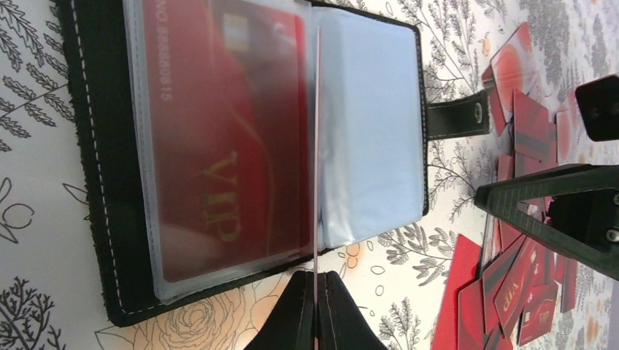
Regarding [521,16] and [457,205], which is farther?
[521,16]

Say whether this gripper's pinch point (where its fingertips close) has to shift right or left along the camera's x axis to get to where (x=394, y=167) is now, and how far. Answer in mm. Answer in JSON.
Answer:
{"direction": "right", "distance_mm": 37}

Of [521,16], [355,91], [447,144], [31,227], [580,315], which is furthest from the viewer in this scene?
[580,315]

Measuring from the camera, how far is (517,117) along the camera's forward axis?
10.31 inches

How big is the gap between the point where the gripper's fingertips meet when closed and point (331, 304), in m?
0.025

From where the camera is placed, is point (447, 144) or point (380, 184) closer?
point (380, 184)

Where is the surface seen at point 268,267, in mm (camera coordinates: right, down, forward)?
(-15, 34, 115)

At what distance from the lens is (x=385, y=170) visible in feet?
0.469

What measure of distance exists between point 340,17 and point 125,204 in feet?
0.336

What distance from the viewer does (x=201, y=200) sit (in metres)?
0.097

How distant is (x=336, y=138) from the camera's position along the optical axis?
0.127 metres

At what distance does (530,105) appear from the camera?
11.05 inches

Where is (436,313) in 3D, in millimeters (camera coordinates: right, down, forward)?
(79, 88, 198)

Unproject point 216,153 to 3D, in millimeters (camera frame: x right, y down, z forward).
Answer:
(-30, -6, 99)

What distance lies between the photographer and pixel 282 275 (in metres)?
0.125

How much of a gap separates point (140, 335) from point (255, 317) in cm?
3.9

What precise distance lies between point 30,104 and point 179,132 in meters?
0.035

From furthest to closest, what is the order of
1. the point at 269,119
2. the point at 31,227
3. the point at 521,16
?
1. the point at 521,16
2. the point at 269,119
3. the point at 31,227

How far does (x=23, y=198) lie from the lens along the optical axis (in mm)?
77

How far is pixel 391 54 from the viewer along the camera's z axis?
0.474 feet

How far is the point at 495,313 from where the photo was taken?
247mm

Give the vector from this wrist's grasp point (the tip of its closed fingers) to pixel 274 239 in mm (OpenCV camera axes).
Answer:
(-15, -11, 19)

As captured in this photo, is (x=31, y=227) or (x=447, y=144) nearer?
(x=31, y=227)

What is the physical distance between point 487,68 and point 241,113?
20.8cm

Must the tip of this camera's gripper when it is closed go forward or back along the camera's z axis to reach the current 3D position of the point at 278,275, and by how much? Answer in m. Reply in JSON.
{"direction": "forward", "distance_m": 0.029}

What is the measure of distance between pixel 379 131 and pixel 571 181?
0.132 m

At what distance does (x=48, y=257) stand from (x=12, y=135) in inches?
1.24
